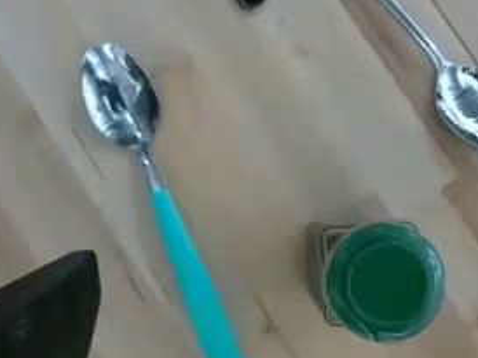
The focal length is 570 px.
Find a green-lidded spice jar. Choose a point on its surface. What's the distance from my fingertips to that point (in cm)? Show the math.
Where the fingertips would meet: at (319, 281), depth ≈ 10.9 cm
Green-lidded spice jar: at (377, 271), depth ≈ 21.0 cm
Ahead = object depth − fingertip depth = 21.0 − 10.9 = 10.1 cm
Right of the fingertips ≈ 3.1 cm
Down from the fingertips ≈ 1.4 cm
Distance = √(ahead² + right² + down²) = √(10.1² + 3.1² + 1.4²) = 10.7 cm
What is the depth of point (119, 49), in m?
0.302
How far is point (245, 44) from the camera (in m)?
0.321
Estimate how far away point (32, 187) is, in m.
0.316
